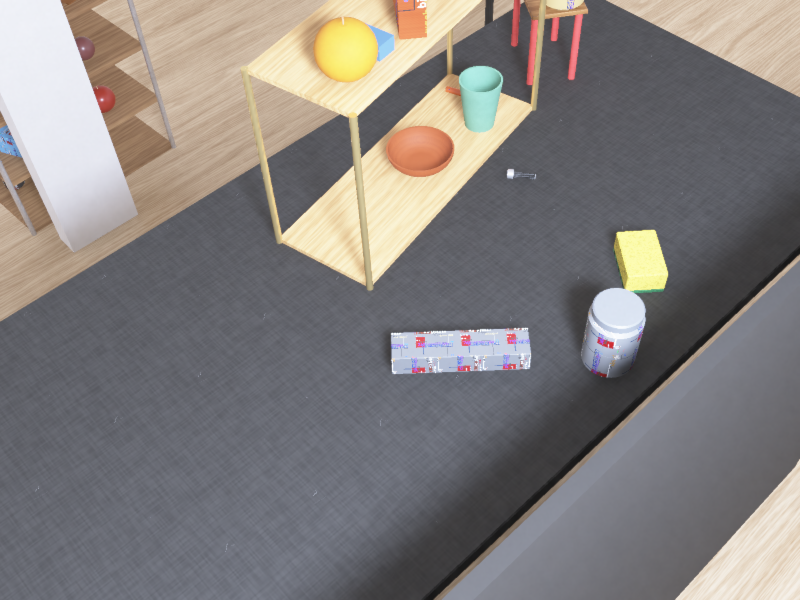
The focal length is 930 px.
What's the z-distance of the bowl at (x=420, y=151) from the camera? No need to be exact.
5 feet
What's the z-distance of the cup at (x=480, y=103) from the camera? No need to be exact.
5 feet
What's the z-distance of the box at (x=460, y=351) from the camera? No need to be exact.
4 feet
What's the z-distance of the sponge at (x=640, y=261) from the camera? No need to be exact.
4 feet
What's the z-distance of point (x=78, y=3) from the camera? No need to be exact.
8 feet
